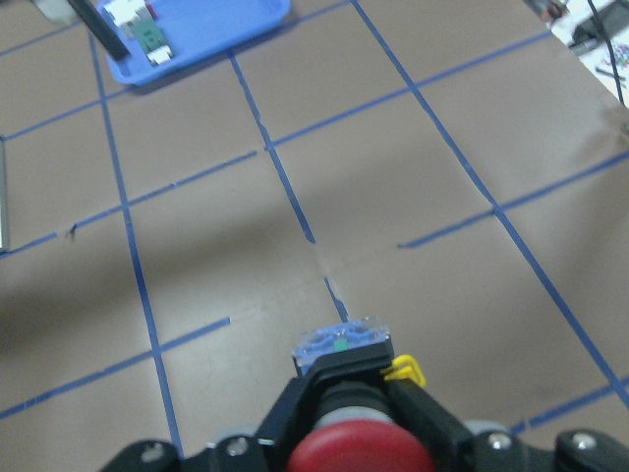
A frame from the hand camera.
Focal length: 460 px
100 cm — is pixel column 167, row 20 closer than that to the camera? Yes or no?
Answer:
yes
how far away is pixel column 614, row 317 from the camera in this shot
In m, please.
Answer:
Somewhere near 0.534 m.
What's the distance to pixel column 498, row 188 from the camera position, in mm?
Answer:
I'd say 620 mm.
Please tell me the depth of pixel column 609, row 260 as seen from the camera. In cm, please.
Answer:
Looks like 56.4 cm.
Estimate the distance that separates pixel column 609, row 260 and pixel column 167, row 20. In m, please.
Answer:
Around 0.833 m, point to point.
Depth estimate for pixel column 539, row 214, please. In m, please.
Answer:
Pixel column 539, row 214 sits about 0.597 m away.
